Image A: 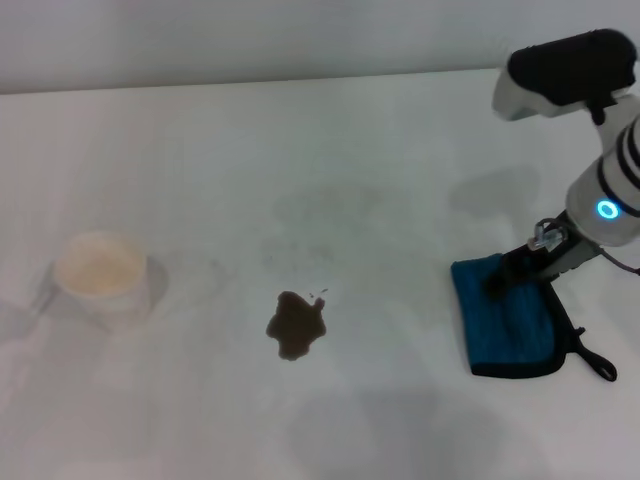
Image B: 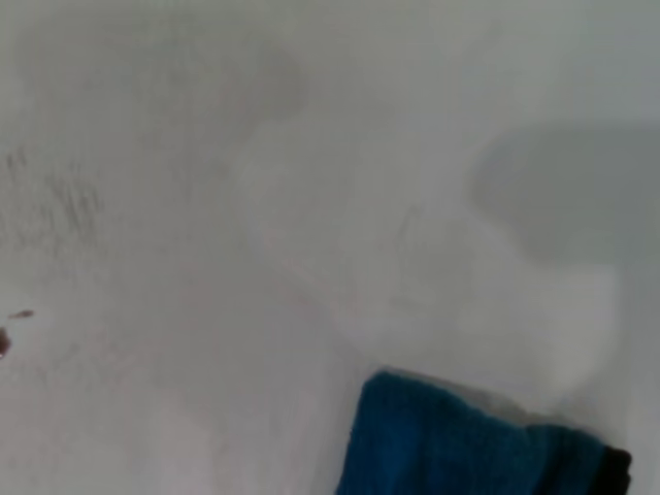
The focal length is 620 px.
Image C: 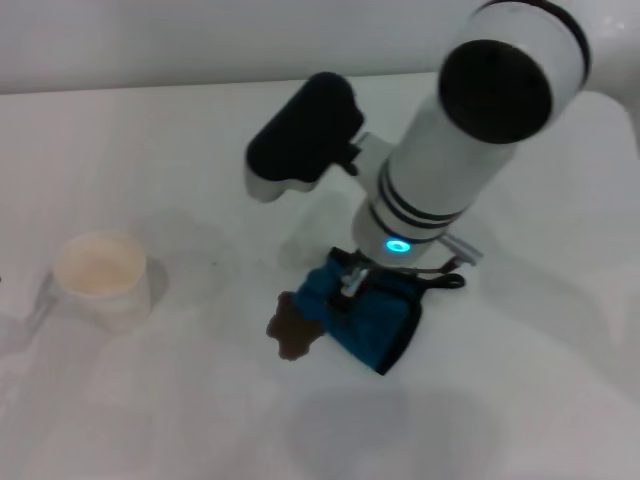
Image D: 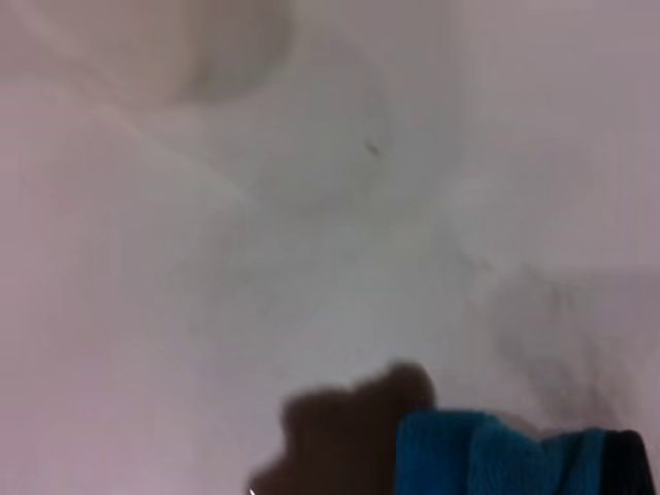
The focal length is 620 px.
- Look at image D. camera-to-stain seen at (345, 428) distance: 21 centimetres
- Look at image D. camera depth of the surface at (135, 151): 23 centimetres
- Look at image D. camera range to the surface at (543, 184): 23 centimetres
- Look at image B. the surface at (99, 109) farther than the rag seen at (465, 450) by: 4 centimetres
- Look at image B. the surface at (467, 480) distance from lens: 21 centimetres
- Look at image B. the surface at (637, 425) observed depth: 22 centimetres
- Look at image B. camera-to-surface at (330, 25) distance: 25 centimetres
